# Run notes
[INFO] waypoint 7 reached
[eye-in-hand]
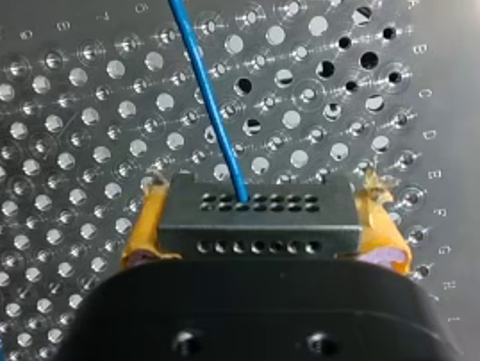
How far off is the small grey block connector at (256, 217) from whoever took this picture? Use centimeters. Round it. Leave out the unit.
12
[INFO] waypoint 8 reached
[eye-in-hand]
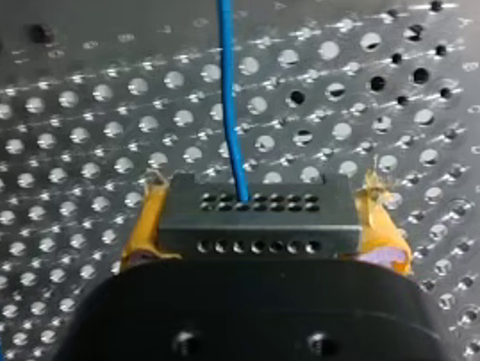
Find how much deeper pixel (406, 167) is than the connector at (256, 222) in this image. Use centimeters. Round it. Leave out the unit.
15
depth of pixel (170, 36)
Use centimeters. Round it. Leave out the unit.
27
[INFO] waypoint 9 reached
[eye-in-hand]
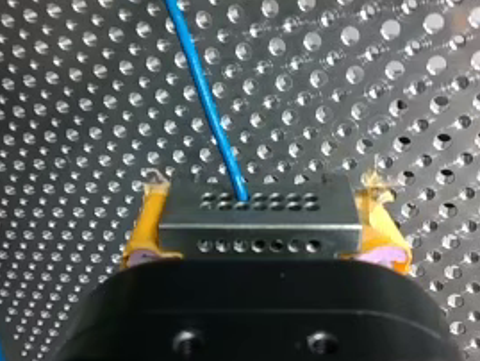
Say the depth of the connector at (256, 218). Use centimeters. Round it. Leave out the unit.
12
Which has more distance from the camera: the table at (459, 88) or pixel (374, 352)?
table at (459, 88)
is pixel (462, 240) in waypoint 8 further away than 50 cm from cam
No
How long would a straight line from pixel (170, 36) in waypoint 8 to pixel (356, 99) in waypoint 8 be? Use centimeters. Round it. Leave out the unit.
10
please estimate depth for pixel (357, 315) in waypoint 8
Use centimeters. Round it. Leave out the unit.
8
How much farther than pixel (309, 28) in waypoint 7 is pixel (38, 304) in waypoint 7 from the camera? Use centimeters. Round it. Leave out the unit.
7
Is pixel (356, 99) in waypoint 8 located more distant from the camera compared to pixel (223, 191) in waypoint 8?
Yes
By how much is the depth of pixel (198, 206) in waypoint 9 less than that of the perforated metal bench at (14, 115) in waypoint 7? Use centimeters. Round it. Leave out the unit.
16
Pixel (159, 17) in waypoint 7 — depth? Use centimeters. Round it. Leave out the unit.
25
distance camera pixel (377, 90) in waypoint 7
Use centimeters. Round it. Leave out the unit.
25
